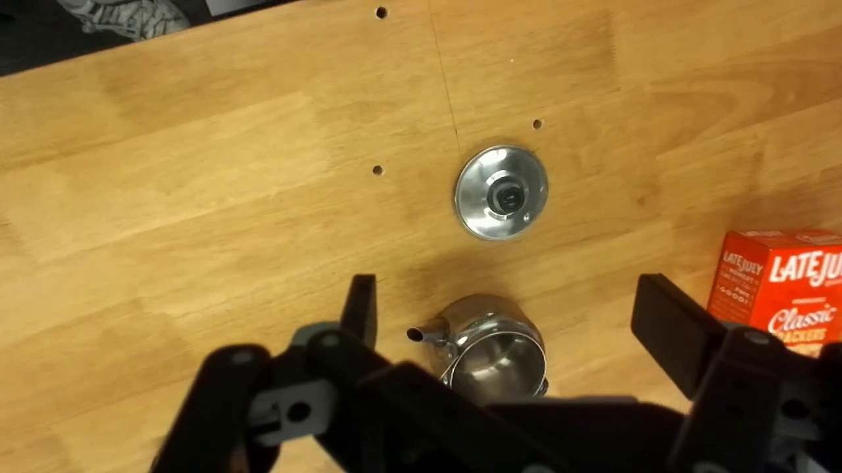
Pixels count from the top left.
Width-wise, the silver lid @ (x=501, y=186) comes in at 9.5 centimeters.
